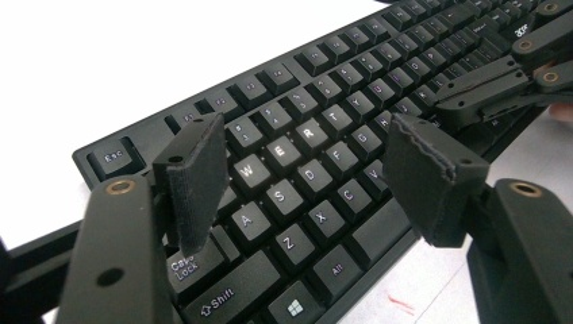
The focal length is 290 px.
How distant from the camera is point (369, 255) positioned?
0.13 meters

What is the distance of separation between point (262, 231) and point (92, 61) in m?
0.15

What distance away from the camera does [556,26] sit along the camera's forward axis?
143 mm

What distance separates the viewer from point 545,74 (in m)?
0.14

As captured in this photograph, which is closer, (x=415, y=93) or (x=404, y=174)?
(x=404, y=174)

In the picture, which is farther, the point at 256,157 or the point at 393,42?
the point at 393,42

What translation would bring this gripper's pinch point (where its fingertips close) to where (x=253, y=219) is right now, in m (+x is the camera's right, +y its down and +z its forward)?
(-0.019, 0.030, 0.020)

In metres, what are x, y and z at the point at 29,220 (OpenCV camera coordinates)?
(-0.116, 0.026, 0.131)

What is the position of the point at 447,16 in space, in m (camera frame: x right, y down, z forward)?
(0.123, -0.111, 0.222)

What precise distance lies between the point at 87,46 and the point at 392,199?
201 millimetres

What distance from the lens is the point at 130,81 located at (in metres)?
0.17

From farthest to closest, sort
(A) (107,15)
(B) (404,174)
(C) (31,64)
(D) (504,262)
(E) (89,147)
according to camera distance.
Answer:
1. (A) (107,15)
2. (C) (31,64)
3. (E) (89,147)
4. (B) (404,174)
5. (D) (504,262)

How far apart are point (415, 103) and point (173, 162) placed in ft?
0.49

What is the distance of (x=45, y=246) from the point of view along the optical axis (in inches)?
2.59

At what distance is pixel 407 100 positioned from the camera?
0.572 ft

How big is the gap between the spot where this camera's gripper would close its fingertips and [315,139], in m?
0.04

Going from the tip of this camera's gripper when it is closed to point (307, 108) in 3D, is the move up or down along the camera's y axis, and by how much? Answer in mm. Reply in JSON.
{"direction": "up", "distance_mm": 24}

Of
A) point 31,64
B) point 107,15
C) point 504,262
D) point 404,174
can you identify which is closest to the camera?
point 504,262

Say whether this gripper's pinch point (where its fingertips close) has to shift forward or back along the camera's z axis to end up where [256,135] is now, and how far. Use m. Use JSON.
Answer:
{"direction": "forward", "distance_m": 0.038}

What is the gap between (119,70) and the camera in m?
0.18

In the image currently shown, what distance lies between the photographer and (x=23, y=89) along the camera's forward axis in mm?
160

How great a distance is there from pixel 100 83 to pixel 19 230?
0.286 feet

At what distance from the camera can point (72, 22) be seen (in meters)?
0.19

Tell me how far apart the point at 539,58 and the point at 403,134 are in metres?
0.11

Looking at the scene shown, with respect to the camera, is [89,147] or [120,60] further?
[120,60]

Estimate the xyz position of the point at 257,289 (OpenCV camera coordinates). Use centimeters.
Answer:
(-1.2, 5.1, 11.6)

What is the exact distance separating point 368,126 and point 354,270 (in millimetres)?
78
